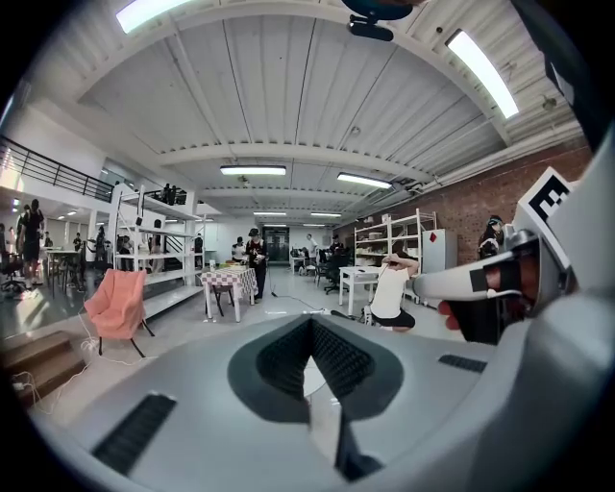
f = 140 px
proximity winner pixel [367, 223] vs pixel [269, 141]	Pixel [269, 141].
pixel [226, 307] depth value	2.4 meters.
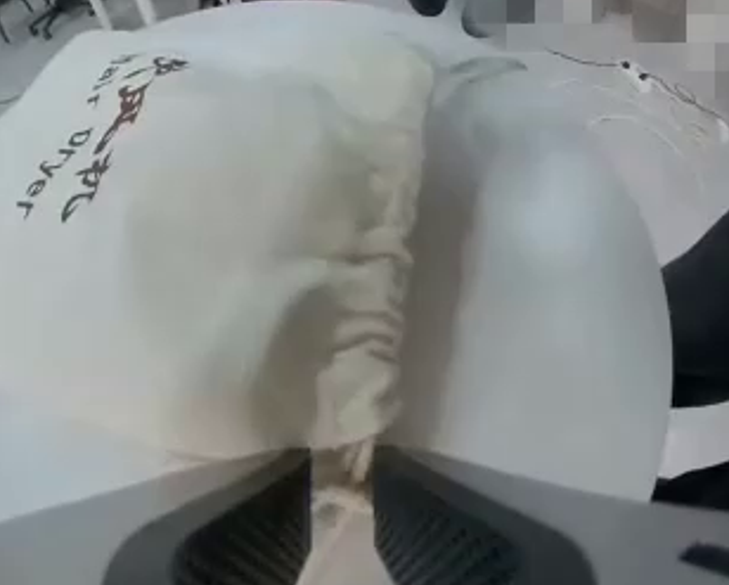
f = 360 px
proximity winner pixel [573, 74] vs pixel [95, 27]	Pixel [573, 74].
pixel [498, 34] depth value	1.5 meters.
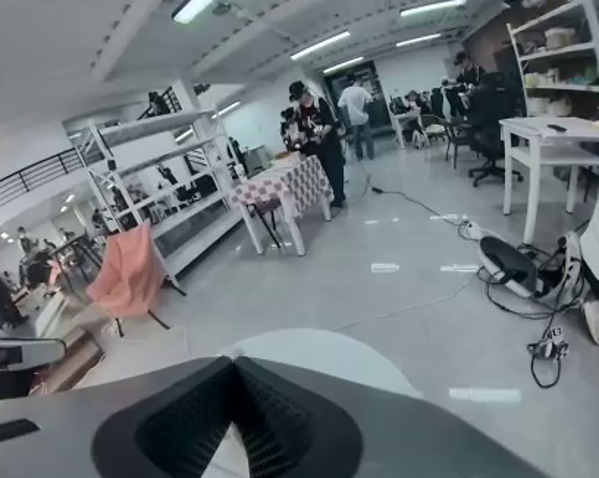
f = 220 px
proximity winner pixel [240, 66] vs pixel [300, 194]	Pixel [300, 194].
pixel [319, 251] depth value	2.1 meters.
